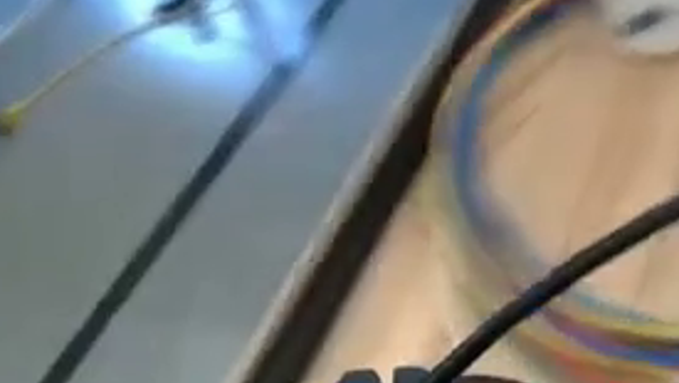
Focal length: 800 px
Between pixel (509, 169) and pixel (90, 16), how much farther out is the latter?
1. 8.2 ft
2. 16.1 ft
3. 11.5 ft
1
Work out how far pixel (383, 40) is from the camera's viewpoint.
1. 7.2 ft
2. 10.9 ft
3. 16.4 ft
1
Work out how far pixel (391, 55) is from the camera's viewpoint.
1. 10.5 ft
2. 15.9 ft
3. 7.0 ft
3
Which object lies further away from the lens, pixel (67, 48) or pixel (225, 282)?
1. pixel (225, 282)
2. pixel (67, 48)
2
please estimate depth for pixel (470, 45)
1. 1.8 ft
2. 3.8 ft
1
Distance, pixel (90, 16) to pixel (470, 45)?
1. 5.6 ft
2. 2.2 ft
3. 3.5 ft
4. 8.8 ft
4
